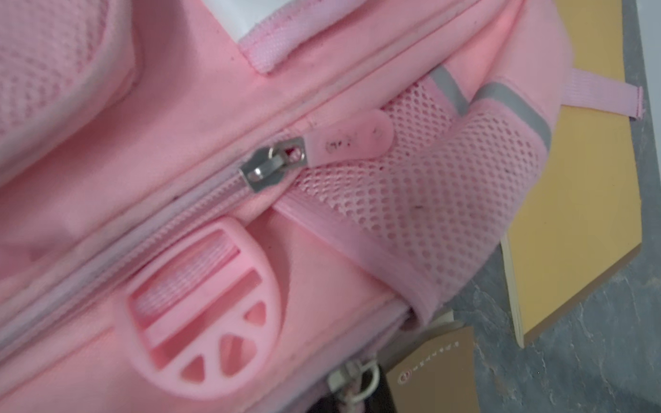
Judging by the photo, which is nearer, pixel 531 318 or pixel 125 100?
pixel 125 100

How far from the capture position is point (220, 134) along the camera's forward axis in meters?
0.086

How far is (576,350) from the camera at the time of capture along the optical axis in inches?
10.12

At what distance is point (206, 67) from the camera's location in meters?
0.088

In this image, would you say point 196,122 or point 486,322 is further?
point 486,322

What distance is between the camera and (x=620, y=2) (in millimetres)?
248

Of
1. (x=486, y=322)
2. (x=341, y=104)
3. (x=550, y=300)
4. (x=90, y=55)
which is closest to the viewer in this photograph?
(x=90, y=55)

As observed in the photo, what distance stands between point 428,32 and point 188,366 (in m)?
0.127

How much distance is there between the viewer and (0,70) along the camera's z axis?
0.068m

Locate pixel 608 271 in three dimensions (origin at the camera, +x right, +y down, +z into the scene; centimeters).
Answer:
(24.6, 5.3, 26.8)

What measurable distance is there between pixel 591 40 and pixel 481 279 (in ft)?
0.646

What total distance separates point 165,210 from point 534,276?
0.242m

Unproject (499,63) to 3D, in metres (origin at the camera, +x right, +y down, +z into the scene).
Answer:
(0.070, -0.055, 0.126)

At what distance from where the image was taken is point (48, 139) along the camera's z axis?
70 mm

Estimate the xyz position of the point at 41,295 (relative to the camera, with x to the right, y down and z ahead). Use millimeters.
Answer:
(-63, 18, 73)

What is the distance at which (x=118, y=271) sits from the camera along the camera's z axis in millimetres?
79

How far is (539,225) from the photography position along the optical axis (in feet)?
0.731

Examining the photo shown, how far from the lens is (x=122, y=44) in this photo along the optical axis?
0.075 meters

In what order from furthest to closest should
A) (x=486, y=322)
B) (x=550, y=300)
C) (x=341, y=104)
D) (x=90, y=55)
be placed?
(x=550, y=300)
(x=486, y=322)
(x=341, y=104)
(x=90, y=55)

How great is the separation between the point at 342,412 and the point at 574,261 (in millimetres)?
257

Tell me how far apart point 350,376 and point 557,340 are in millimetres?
252

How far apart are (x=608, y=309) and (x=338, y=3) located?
1.117 ft
